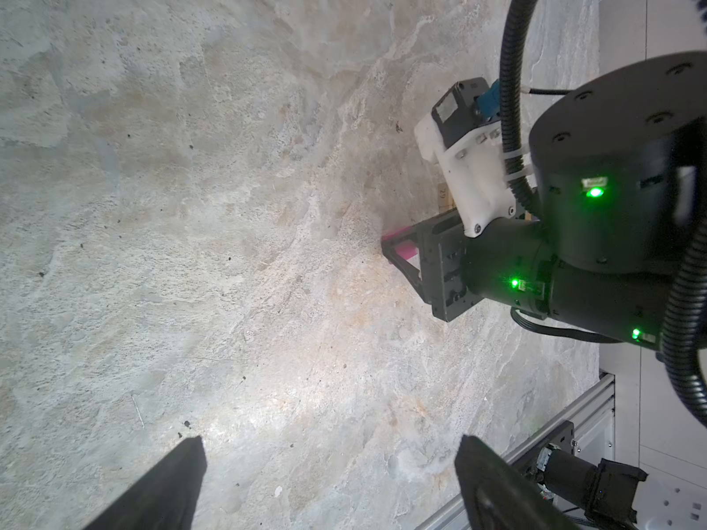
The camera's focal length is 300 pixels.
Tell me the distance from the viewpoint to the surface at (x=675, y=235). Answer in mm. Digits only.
126

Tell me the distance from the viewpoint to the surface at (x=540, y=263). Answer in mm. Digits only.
186

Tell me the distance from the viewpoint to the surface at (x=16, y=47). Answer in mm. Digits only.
161

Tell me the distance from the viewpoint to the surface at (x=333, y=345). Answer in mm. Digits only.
281

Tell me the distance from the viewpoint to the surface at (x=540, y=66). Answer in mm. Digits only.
488

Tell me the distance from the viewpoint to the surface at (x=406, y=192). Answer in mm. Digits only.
334

